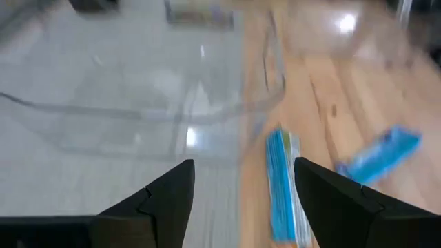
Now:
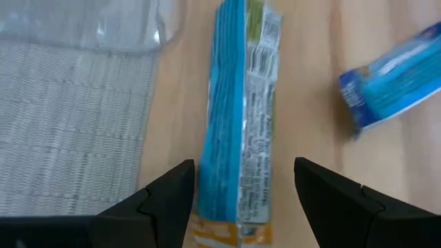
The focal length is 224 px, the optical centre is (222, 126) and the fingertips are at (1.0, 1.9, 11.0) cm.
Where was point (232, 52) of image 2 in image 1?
[278, 158]
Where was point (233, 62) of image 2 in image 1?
[279, 163]
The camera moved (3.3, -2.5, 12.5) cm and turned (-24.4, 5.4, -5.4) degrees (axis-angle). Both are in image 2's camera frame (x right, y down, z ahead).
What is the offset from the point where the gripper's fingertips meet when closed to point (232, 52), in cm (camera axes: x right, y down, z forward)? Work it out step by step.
In image 1: (278, 158)
Lens distortion: small
With the camera's turn undone = (278, 158) rotated by (24.4, -5.4, 5.4) degrees = (258, 65)
Disparity in x = 258 - 232 = 26 px
Pixels from centre = 258 - 222 = 36 px
Depth = (focal length × move right - pixels from centre × move ahead) / disparity = (224 × 3.3 - 36 × 12.5) / 26 = (739.2 - 450) / 26 = 289.2 / 26 = 11.1 cm
Right of the camera = (x - centre x) × depth / focal length = (232 - 222) × 11.1 / 224 = 0.5 cm
Down from the camera = (y - centre y) × depth / focal length = (52 - 126) × 11.1 / 224 = -3.7 cm
Offset = (right, down, depth) - fingertips = (0.5, -3.7, 11.1) - (1.0, 1.9, 11.0) = (-0.5, -5.6, 0.1) cm
Between the fingers? no
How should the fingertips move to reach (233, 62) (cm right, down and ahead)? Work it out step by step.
In image 1: (279, 163)
Lens distortion: small
With the camera's turn undone = (279, 163) rotated by (24.4, -5.4, 5.4) degrees = (258, 70)
Disparity in x = 258 - 233 = 25 px
Pixels from centre = 258 - 222 = 36 px
Depth = (focal length × move right - pixels from centre × move ahead) / disparity = (224 × 3.3 - 36 × 12.5) / 25 = (739.2 - 450) / 25 = 289.2 / 25 = 11.6 cm
Right of the camera = (x - centre x) × depth / focal length = (233 - 222) × 11.6 / 224 = 0.6 cm
Down from the camera = (y - centre y) × depth / focal length = (62 - 126) × 11.6 / 224 = -3.3 cm
Offset = (right, down, depth) - fingertips = (0.6, -3.3, 11.6) - (1.0, 1.9, 11.0) = (-0.4, -5.2, 0.6) cm
Between the fingers? no
